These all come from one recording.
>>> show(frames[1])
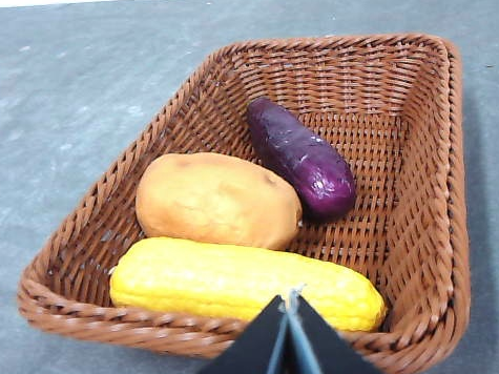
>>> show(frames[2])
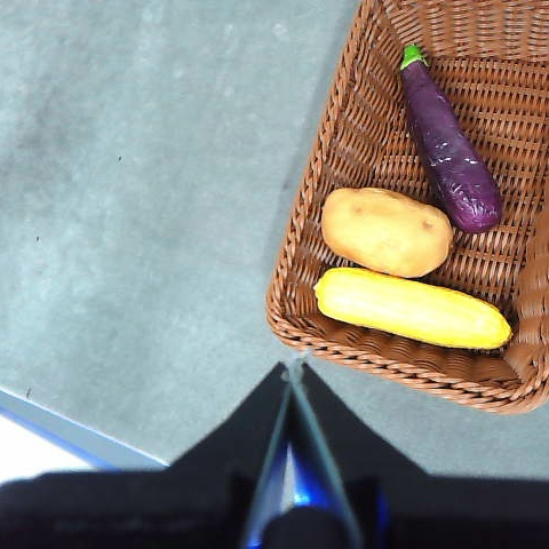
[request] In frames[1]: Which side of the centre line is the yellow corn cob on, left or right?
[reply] Left.
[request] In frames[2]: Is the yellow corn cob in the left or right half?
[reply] Right.
